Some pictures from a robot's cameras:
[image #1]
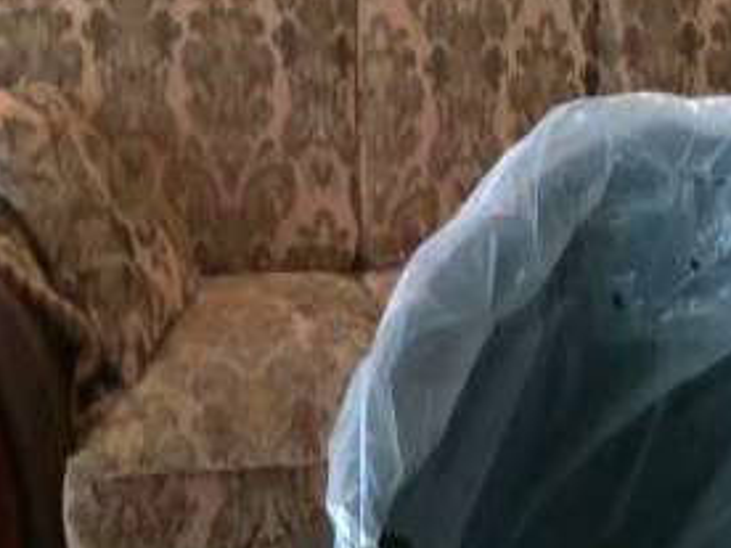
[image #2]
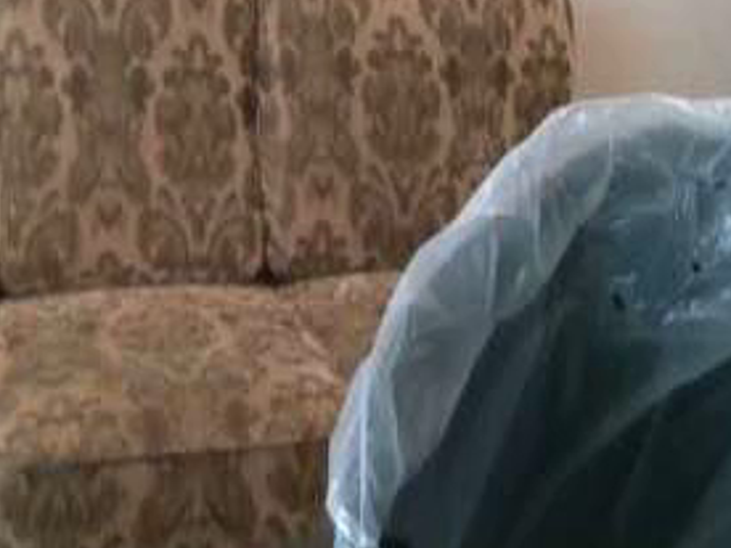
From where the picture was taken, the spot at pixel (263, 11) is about 1.80 m away.
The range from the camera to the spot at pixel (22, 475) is 1.10 m.
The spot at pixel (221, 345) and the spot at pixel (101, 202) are 0.44 m apart.
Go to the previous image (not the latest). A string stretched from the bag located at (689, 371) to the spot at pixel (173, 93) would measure 1.45 m.
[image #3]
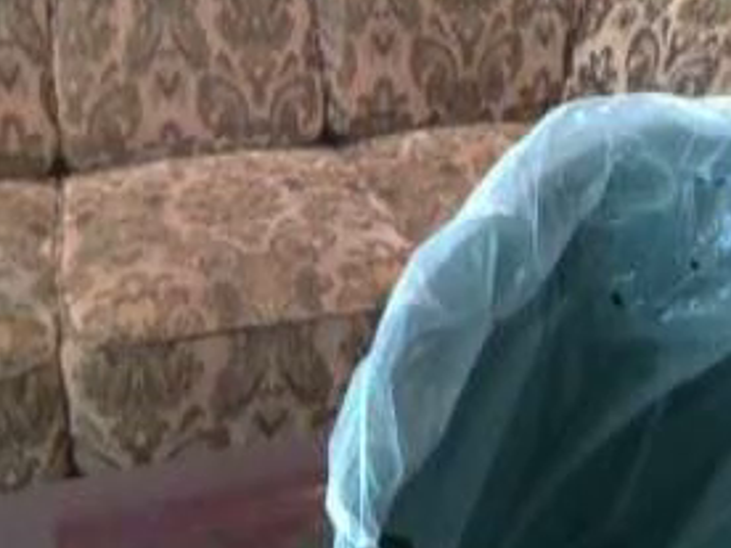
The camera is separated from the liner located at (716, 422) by 0.30 m.
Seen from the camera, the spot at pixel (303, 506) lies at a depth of 0.79 m.
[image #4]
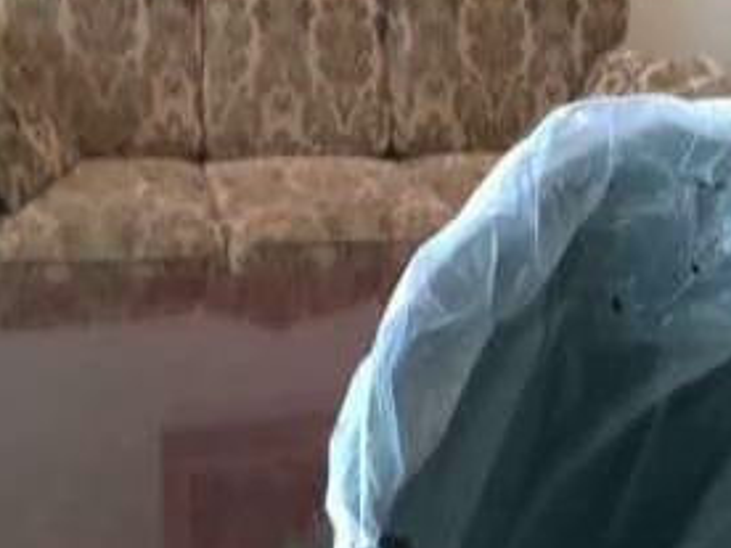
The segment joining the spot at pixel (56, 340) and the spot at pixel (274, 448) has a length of 0.41 m.
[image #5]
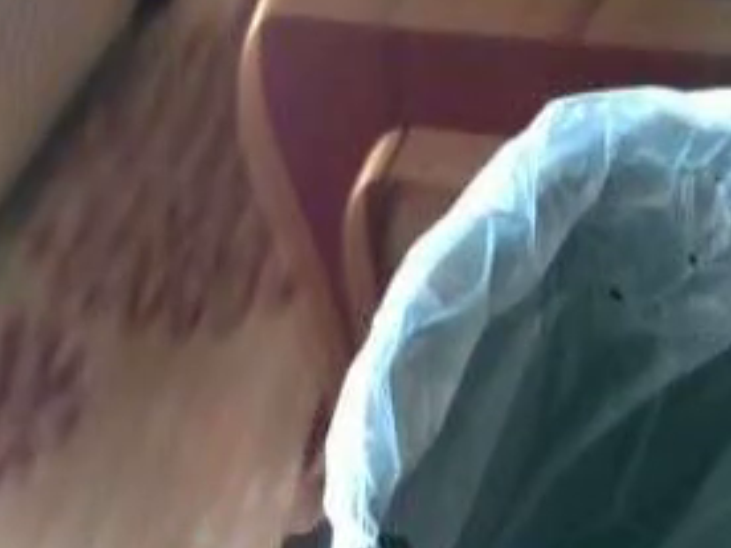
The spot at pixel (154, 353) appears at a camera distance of 0.95 m.
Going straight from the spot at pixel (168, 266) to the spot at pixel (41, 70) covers 0.26 m.
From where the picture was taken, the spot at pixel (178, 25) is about 1.33 m away.
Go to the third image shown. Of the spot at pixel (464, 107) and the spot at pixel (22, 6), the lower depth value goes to the spot at pixel (22, 6).
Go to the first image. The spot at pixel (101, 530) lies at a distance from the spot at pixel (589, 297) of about 0.96 m.
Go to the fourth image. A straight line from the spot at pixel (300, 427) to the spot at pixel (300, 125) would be 1.41 m long.
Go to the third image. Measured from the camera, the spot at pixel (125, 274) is 1.24 m away.
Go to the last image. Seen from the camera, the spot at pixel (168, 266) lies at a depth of 1.03 m.
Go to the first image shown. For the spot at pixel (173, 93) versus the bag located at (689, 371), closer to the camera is the bag located at (689, 371).
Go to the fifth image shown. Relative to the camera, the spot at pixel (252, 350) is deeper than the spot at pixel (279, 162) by 0.22 m.
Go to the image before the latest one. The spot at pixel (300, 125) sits 2.39 m from the camera.
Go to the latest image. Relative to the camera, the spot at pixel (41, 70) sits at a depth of 1.06 m.
